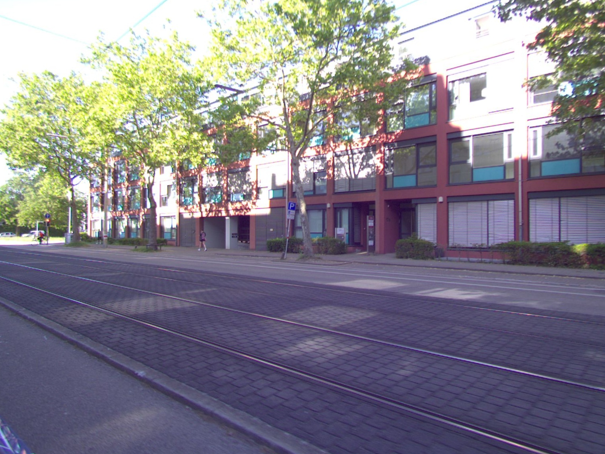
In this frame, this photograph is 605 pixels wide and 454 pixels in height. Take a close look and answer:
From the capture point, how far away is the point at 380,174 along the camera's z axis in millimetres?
22948

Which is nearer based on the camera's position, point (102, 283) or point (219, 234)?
point (102, 283)

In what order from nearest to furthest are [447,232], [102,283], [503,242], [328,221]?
[102,283] < [503,242] < [447,232] < [328,221]

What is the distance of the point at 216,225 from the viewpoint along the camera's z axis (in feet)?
122

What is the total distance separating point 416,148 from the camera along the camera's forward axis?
21.7m

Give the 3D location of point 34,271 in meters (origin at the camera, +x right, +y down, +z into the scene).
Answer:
(-9.14, 1.48, 13.73)

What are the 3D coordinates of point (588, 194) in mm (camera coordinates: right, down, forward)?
(11888, -1297, 16269)

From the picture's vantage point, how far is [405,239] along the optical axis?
2086 cm

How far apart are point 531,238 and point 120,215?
4306 centimetres

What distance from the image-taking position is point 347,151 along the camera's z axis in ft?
80.8

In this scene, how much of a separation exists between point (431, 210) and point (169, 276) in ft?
46.7

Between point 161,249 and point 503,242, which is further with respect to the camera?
point 161,249

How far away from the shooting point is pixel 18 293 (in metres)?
8.77

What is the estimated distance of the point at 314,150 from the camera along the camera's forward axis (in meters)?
26.4

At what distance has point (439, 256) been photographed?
20046mm

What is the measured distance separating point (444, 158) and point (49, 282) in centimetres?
1775

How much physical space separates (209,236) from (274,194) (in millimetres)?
10214

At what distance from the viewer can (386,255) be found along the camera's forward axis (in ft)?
70.8

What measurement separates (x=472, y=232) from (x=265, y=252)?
13259 millimetres

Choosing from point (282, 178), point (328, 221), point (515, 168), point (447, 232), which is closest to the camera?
point (447, 232)

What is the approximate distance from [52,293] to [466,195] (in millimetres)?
17668

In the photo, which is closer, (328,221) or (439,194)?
(439,194)

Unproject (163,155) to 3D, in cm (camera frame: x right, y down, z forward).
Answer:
(-953, -479, 2747)
